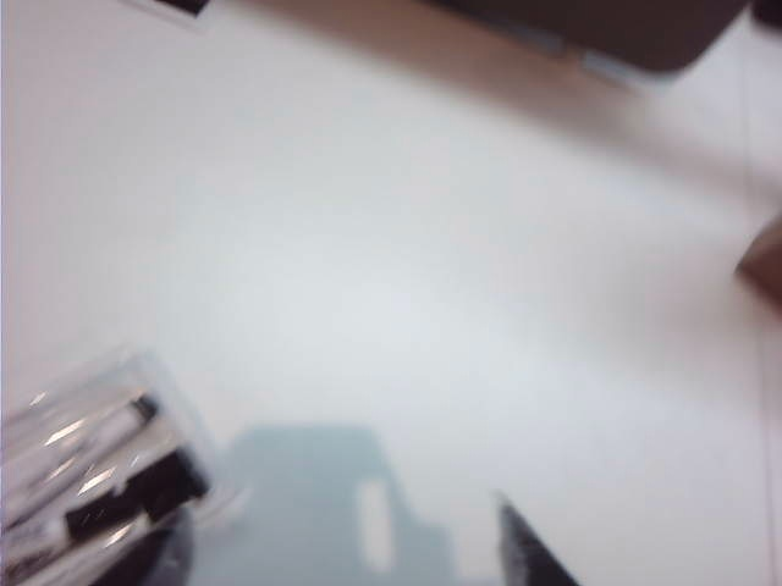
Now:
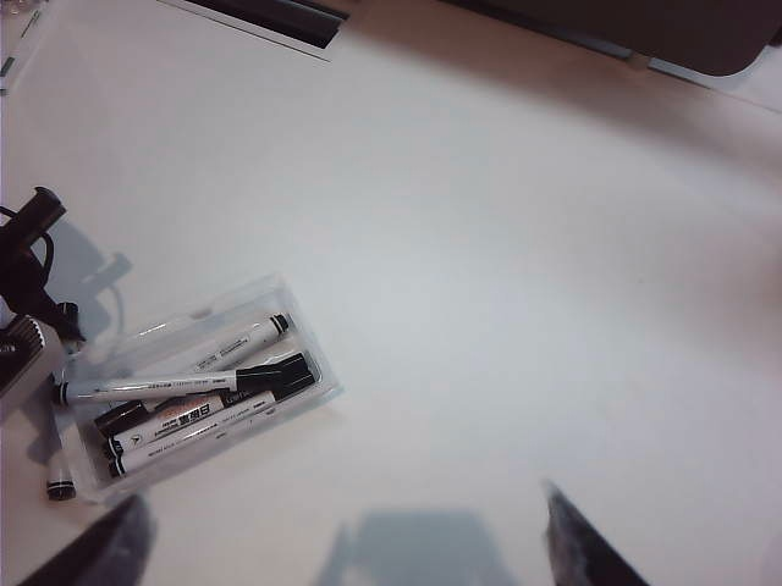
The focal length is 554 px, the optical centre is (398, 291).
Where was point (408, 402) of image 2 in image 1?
[332, 499]
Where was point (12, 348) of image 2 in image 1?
moved
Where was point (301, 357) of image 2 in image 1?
[175, 457]
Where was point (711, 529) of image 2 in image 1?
out of view
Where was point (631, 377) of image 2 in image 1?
[591, 435]
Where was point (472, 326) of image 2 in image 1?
[408, 384]
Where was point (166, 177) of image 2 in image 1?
out of view
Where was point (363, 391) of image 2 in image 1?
[270, 490]
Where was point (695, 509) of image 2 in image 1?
out of view
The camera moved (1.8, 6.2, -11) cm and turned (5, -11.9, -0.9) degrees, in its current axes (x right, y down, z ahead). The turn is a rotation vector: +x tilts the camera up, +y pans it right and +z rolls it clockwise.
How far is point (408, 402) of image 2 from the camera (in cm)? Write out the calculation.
Match in image 1: (332, 499)
Lens distortion: small
Without the rotation = (332, 499) rotated by (-5, 11.9, 0.9) degrees = (443, 555)
Disparity in y = 555 - 402 = 153 px
Pixels from centre = 555 - 291 = 264 px
Depth = (focal length * move down - pixels from centre * move ahead) / disparity = (554 * 6.2 - 264 * (-11)) / 153 = (3434.8 - (-2904)) / 153 = 6338.8 / 153 = 41.4 cm
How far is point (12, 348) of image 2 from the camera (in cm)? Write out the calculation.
Match in image 1: it moved, so can't triangulate
Estimated depth ~ 30.0 cm
